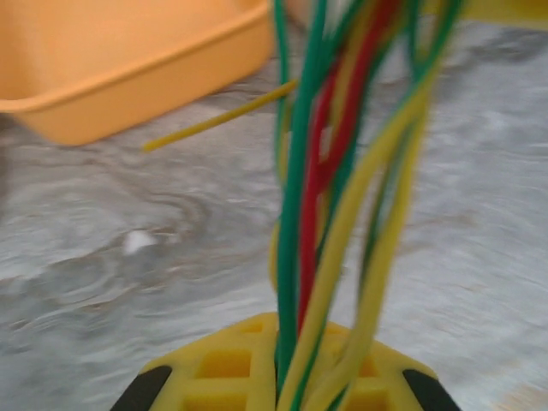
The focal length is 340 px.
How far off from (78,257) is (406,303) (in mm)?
236

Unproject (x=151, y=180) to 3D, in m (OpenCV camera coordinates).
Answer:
(-0.103, -0.021, 0.272)

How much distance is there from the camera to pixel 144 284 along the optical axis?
9.29 inches

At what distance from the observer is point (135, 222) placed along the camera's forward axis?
257 millimetres

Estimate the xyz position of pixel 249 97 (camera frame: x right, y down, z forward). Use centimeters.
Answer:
(-2.6, -9.8, 30.2)

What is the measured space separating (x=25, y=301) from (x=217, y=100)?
0.22 metres

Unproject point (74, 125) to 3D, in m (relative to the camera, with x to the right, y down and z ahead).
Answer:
(-0.154, -0.061, 0.252)

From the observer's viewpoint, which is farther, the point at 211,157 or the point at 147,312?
the point at 211,157

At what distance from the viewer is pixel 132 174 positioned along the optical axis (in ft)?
0.90

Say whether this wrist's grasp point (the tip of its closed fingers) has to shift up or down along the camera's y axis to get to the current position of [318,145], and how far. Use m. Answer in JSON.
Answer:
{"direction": "up", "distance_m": 0.047}

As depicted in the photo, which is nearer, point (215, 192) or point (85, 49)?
point (215, 192)

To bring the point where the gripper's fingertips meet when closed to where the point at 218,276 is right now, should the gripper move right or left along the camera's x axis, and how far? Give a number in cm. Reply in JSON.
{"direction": "left", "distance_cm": 4.3}

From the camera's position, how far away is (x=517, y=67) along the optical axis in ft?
0.97

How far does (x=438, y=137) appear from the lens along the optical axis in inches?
10.69

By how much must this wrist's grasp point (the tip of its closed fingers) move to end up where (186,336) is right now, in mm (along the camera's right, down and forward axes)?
(-62, 51, 127)

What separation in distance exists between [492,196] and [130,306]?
0.27 m

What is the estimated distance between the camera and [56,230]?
0.847 feet

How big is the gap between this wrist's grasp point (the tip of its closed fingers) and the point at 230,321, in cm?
13.9

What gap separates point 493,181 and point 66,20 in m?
0.44

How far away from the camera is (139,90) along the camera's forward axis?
0.25m

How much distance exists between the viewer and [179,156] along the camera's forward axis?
0.28 m

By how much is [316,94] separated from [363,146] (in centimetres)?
21.4

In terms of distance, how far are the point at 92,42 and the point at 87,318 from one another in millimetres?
274

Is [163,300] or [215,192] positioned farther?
[215,192]

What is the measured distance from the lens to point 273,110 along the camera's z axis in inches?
11.58

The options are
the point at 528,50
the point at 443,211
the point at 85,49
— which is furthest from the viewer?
the point at 85,49

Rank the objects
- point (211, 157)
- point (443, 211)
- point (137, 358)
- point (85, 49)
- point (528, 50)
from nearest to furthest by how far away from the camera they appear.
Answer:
point (137, 358) → point (443, 211) → point (211, 157) → point (528, 50) → point (85, 49)
